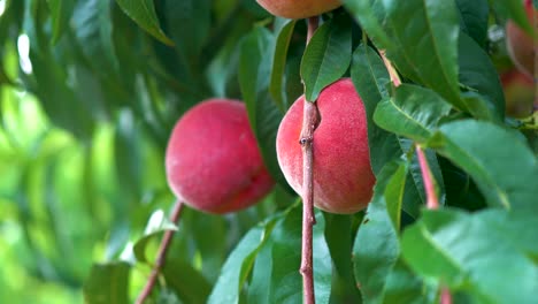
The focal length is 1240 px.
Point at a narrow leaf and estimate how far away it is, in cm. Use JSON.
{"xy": [327, 57], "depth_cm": 69.6}
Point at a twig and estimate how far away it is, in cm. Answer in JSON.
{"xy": [428, 180], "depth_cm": 56.1}
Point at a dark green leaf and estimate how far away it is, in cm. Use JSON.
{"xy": [261, 95], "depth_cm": 81.9}
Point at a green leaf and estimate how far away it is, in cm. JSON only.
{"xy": [383, 139], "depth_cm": 64.5}
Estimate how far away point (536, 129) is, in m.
0.71
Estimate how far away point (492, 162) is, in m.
0.52
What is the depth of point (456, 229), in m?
0.51
